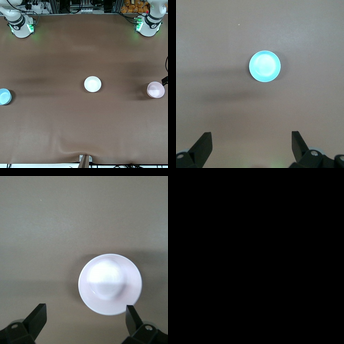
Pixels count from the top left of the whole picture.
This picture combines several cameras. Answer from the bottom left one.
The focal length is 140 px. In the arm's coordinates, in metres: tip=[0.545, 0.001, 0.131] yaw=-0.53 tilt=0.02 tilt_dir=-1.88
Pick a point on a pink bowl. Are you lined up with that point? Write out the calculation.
Pink bowl: pixel (110, 284)
Going straight down, the gripper lands at: (90, 284)
Gap right in the image ≈ 0.045 m
Gap up in the image ≈ -0.003 m
Image right, in the arm's axes = (cos(yaw), sin(yaw)) = (cos(-0.53), sin(-0.53)) = (0.863, -0.506)
Image up, in the arm's axes = (-sin(yaw), cos(yaw)) = (0.506, 0.863)
Move = gap right × image right + gap up × image up = 0.045 × (0.863, -0.506) + (-0.003) × (0.506, 0.863) = (0.037, -0.025) m
Target = tip + move = (0.545, 0.001) + (0.037, -0.025) = (0.582, -0.024) m
Length of the move = √(0.037² + (-0.025)²) = 0.045 m
Lined up (within 0.02 m)? 0.045 ≥ 0.02, so no
